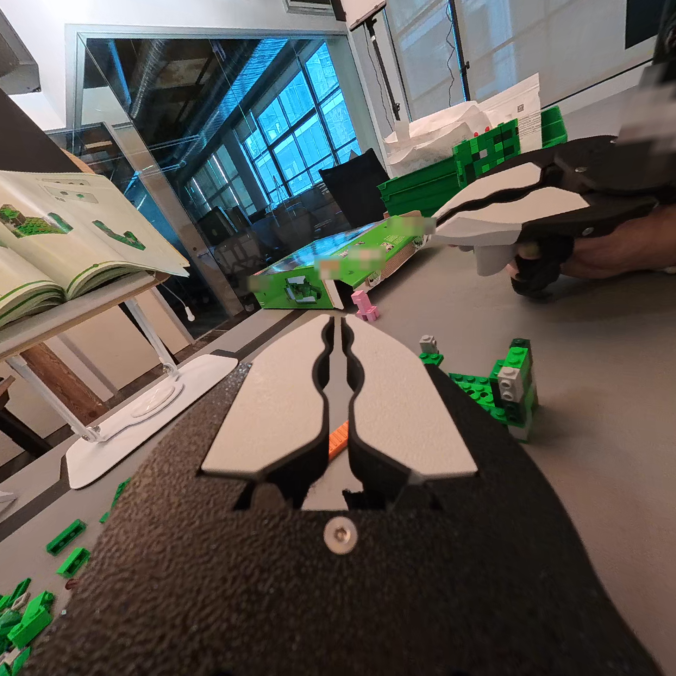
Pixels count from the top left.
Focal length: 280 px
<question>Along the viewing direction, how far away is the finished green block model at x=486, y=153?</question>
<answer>0.333 metres from the camera.</answer>
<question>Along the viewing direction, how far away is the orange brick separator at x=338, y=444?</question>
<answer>0.203 metres from the camera.</answer>
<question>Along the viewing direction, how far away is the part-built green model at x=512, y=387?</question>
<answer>0.140 metres from the camera.</answer>
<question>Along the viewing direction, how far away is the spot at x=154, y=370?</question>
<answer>3.295 metres from the camera.</answer>
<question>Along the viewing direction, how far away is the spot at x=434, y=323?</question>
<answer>0.303 metres from the camera.</answer>
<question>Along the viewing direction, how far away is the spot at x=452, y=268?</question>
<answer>0.409 metres from the camera.</answer>
